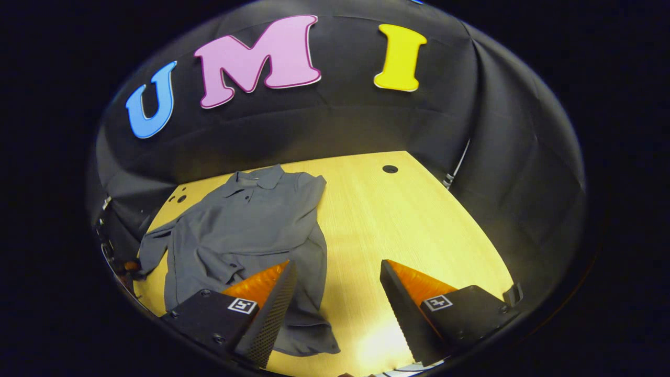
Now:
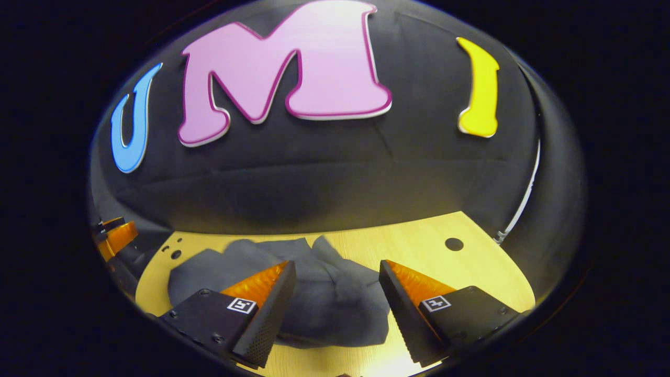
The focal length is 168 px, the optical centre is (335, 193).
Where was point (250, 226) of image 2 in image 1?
[242, 160]
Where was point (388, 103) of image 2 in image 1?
[319, 77]
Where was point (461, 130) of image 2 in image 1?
[378, 86]
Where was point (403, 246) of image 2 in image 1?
[346, 167]
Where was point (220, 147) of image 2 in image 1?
[226, 107]
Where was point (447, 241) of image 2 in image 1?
[384, 167]
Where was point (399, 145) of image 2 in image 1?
[330, 97]
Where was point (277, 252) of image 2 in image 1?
[260, 175]
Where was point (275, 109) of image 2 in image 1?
[259, 85]
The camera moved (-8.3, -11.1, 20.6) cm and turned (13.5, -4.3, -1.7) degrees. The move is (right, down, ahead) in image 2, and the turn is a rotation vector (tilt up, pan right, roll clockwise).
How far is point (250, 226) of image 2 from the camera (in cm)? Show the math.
Match in image 1: (242, 160)
Lens distortion: too large to triangulate
Estimated depth ≈ 39.0 cm
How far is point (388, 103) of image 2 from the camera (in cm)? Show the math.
Match in image 1: (319, 77)
Lens distortion: too large to triangulate
Estimated depth ≈ 21.1 cm
